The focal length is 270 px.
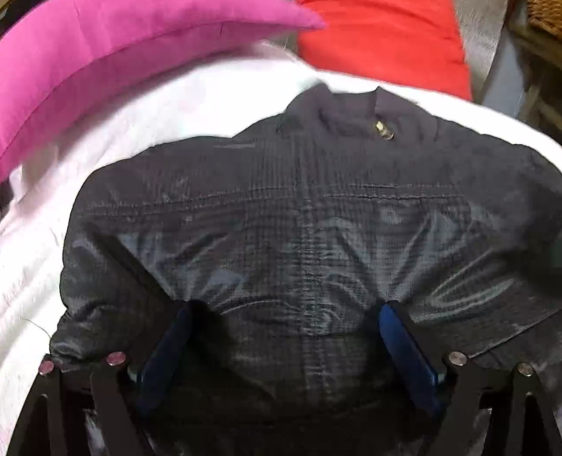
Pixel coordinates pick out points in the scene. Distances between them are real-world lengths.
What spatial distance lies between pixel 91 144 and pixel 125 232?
0.157m

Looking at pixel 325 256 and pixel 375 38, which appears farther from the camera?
pixel 375 38

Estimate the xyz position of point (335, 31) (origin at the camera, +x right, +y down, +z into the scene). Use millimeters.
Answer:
(99, -363, 394)

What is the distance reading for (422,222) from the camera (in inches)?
5.58

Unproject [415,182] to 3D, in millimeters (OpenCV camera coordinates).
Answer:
(89, -30, 161)

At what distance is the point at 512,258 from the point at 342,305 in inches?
5.08

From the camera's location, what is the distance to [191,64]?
23.2 centimetres

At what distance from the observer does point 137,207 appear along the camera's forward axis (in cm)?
13.9

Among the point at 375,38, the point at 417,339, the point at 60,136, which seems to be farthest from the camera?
the point at 375,38

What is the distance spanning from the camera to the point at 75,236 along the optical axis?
126 millimetres

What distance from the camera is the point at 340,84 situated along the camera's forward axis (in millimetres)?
299

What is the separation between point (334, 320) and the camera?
12.0cm

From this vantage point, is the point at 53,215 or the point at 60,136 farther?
the point at 60,136

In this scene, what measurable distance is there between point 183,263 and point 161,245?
0.053ft

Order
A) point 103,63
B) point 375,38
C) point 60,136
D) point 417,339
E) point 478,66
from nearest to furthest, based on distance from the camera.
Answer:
point 417,339 < point 103,63 < point 60,136 < point 375,38 < point 478,66

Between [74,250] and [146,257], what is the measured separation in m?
0.050

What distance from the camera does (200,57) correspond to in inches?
9.11

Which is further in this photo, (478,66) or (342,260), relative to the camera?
(478,66)

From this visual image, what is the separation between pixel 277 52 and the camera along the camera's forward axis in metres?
0.276

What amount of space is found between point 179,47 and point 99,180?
149mm

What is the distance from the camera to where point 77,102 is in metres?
0.180

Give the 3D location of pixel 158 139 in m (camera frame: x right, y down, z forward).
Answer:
(-0.114, -0.083, 0.222)

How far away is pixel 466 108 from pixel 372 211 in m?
0.334
